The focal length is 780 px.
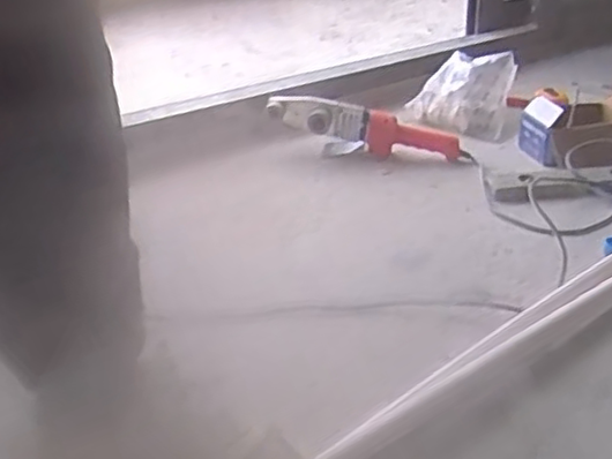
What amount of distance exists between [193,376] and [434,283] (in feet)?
1.497

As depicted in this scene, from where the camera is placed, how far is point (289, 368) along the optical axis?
100.4cm

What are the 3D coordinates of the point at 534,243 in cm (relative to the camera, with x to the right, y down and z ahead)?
(32.2, 2.1, 107.9)

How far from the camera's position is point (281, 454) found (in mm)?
637

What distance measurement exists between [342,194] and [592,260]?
416 mm

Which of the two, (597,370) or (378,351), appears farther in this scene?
(378,351)

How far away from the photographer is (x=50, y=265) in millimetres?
536

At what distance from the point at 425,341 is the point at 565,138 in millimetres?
565

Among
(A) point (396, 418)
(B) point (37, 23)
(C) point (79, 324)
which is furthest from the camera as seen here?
(A) point (396, 418)

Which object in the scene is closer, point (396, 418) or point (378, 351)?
point (396, 418)

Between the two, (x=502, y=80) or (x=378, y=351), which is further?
(x=502, y=80)

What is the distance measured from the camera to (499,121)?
144.6cm

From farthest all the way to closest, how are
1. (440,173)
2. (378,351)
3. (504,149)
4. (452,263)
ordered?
1. (504,149)
2. (440,173)
3. (452,263)
4. (378,351)

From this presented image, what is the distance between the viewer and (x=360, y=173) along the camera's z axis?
1.305 m

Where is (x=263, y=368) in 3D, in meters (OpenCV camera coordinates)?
(-0.050, 0.174, 1.019)

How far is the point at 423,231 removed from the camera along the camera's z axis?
1.181m

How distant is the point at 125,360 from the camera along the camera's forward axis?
66.9 centimetres

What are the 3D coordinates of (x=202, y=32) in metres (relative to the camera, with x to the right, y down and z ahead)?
(-0.298, -0.576, 2.293)

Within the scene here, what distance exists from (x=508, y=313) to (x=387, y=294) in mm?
169

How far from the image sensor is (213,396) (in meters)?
0.675

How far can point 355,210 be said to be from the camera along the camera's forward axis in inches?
48.64

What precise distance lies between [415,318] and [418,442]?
0.226 m

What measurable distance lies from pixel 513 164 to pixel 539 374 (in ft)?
2.140
